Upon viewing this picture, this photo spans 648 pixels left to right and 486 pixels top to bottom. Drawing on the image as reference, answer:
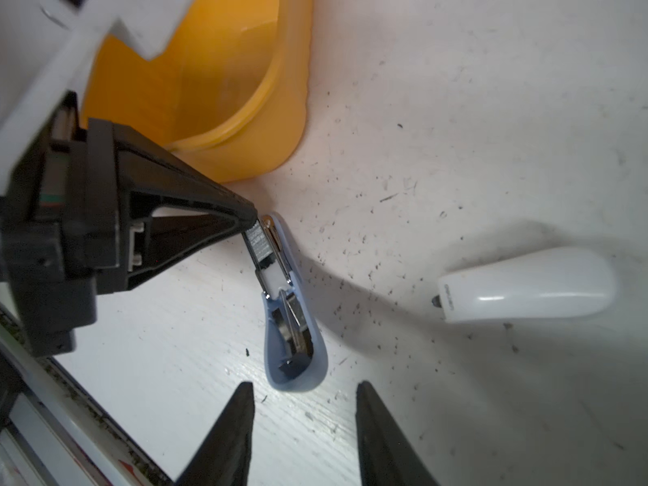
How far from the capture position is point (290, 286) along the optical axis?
0.152m

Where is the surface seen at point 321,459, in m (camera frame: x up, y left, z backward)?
(-0.110, 0.002, -0.150)

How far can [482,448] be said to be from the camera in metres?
0.133

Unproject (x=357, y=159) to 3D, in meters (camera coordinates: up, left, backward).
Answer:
(0.051, -0.022, -0.182)

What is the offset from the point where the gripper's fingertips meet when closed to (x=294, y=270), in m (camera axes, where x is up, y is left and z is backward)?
(0.033, 0.010, -0.069)

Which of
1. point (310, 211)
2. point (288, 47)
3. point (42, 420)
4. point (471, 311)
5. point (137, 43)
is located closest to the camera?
point (137, 43)

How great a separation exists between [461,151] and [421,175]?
0.081 ft

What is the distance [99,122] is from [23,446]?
0.279 metres

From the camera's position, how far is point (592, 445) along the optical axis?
0.123 metres

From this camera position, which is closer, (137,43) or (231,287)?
(137,43)

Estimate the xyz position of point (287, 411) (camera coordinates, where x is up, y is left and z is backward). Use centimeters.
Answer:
(-9.3, 2.2, -16.1)

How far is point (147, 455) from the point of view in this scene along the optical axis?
0.183 m

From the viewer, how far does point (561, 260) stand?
0.355 ft

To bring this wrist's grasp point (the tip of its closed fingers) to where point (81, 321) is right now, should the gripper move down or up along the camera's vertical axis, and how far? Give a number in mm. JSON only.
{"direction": "up", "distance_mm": 21}

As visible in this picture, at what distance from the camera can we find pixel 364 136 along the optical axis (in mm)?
184

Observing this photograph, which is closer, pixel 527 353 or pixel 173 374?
pixel 527 353

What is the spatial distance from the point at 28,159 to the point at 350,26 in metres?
0.214

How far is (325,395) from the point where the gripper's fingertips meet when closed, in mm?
70

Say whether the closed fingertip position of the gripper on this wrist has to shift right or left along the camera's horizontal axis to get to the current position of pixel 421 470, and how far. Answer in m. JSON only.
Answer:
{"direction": "right", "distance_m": 0.030}

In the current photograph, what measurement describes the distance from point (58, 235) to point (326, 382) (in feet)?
0.454

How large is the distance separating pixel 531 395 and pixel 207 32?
0.353 metres

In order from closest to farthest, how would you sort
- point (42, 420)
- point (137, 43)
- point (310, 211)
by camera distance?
point (137, 43), point (310, 211), point (42, 420)

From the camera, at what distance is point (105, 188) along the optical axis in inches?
3.59

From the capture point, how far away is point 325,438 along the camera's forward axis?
15.2cm

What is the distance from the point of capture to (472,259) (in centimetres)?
15.0

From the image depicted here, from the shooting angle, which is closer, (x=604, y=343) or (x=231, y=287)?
(x=604, y=343)

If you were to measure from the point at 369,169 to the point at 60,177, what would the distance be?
0.498ft
